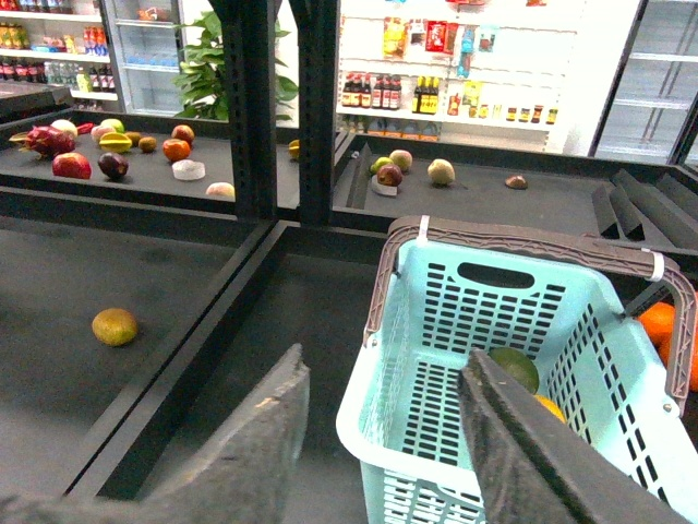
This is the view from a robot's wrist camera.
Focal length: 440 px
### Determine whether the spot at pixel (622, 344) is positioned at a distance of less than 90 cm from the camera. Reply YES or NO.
YES

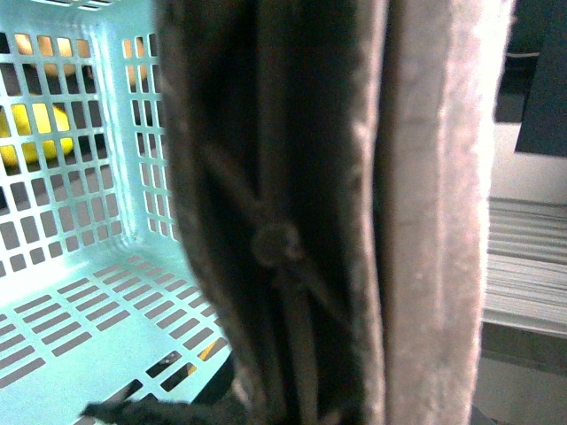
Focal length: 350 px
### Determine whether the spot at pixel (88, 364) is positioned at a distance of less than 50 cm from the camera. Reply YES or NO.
YES

